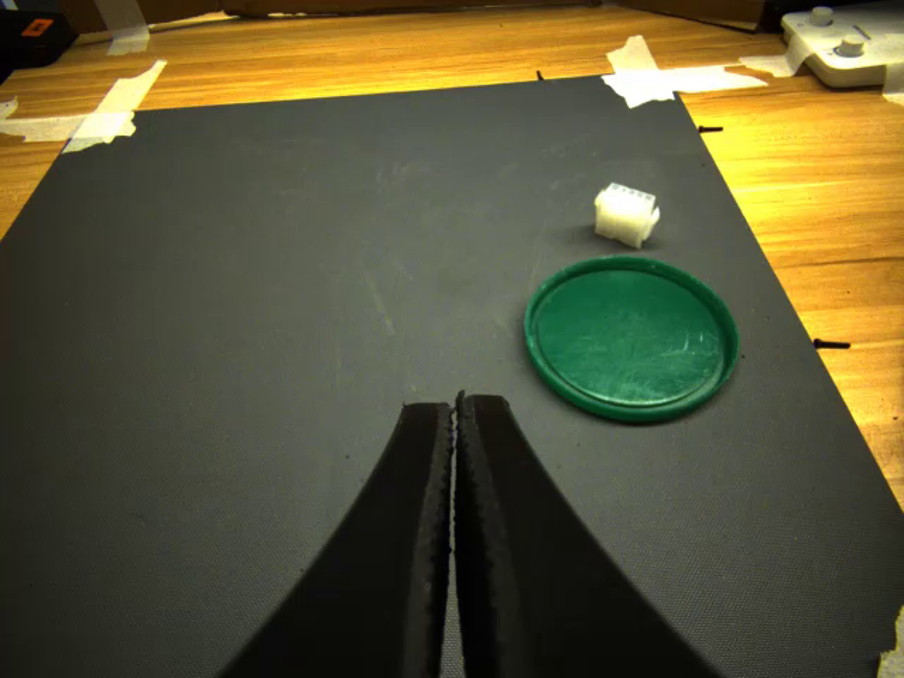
How far do you reckon the green lid @ (632, 335) is from the white terminal @ (626, 213)?
Roughly 0.063 meters.
Estimate the camera's range to the green lid @ (632, 335).
Roughly 0.335 meters.
Guess how far the white terminal @ (626, 213) is from the lens.
Roughly 0.369 meters.
